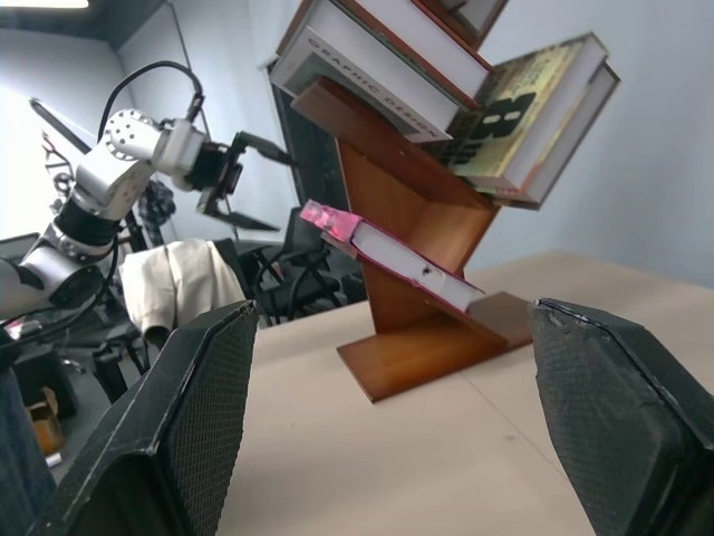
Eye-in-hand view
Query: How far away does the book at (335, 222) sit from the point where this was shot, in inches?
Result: 19.4 in
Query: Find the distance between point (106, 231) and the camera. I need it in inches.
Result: 19.8 in
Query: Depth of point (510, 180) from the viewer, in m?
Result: 0.434 m
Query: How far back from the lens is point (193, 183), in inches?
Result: 20.0 in
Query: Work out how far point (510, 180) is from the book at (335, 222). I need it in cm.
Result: 18.9 cm
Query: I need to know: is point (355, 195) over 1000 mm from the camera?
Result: no
